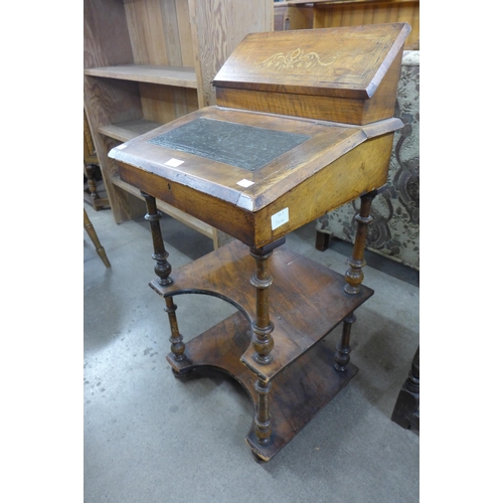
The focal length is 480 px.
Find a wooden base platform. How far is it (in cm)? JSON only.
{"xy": [285, 388], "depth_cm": 135.0}
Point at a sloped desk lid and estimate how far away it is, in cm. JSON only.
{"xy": [233, 146], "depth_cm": 99.4}
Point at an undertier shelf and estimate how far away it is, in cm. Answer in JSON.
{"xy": [289, 299], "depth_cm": 120.3}
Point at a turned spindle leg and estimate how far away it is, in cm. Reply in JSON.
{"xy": [262, 343], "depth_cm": 101.3}
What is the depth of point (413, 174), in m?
1.581
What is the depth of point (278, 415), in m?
1.272
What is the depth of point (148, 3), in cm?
188.4
